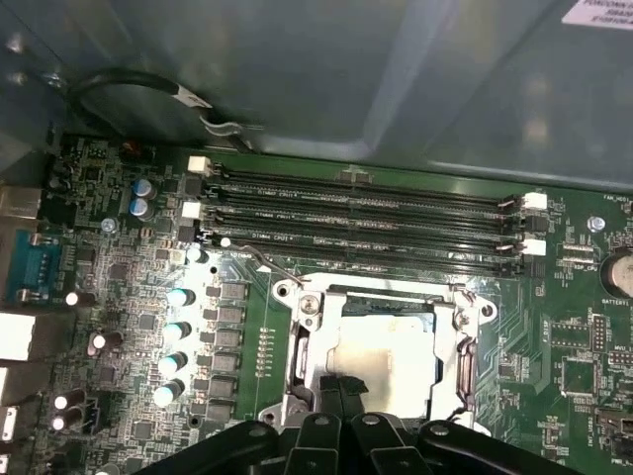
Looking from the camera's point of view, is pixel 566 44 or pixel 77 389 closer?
pixel 566 44

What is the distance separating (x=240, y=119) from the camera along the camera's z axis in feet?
0.534

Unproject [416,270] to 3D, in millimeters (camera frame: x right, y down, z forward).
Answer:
(47, 13, 180)

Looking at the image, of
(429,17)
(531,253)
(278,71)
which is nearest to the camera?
(429,17)

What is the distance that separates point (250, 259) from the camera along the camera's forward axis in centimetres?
17.9

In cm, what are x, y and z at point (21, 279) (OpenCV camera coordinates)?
(-12.7, 1.6, 16.8)

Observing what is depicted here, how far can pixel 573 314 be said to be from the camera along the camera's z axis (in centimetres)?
18.1

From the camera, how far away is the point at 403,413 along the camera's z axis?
0.544ft

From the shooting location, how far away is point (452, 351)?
0.171 meters

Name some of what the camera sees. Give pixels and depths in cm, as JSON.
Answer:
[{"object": "cpu", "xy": [396, 346], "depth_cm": 16.9}]

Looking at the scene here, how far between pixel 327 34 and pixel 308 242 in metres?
0.094

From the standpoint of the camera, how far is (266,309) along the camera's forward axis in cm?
17.6

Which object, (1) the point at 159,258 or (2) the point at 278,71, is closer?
(2) the point at 278,71

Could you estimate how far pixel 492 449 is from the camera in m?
0.097

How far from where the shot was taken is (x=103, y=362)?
171mm

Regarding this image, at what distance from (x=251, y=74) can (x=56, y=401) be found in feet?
0.491

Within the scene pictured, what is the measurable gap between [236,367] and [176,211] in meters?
0.076

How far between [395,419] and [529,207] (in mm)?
111
